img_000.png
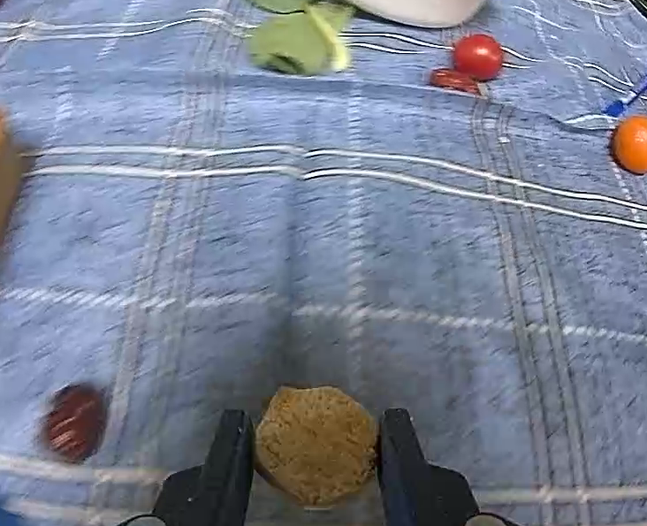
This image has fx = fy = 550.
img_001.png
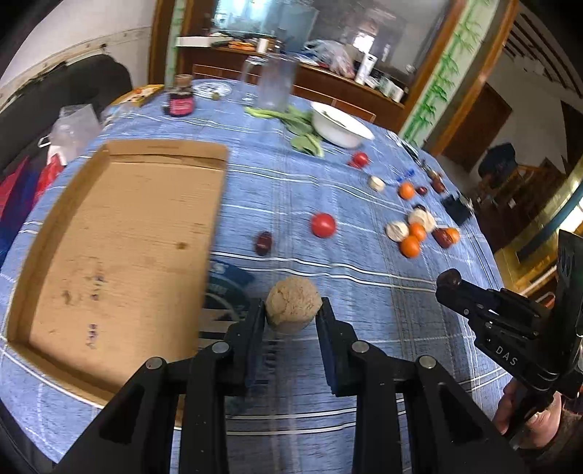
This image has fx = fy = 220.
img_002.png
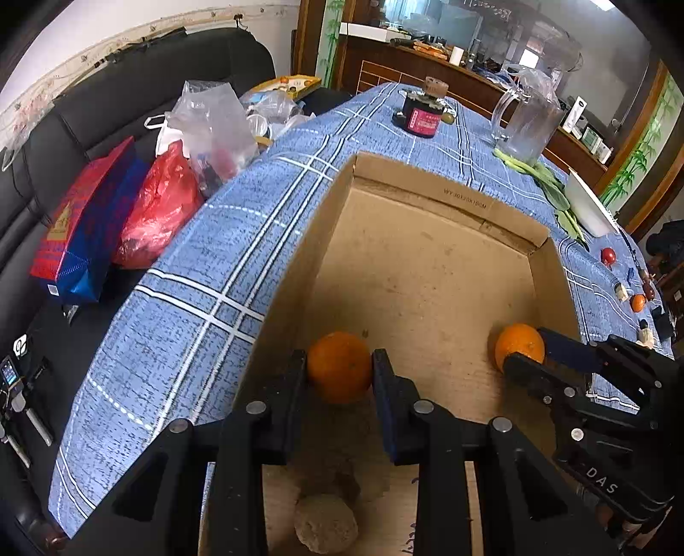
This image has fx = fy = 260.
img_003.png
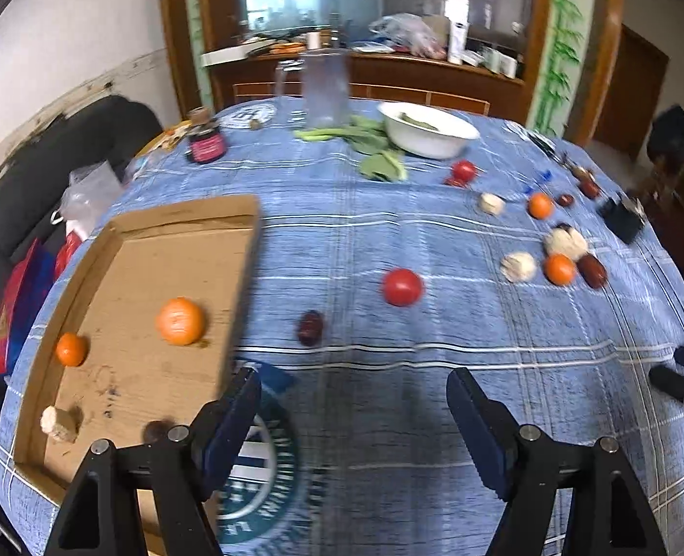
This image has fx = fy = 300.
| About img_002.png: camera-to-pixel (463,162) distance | 29.5 cm |
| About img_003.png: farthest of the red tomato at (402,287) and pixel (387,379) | the red tomato at (402,287) |
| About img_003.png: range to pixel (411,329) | 22.0 cm |
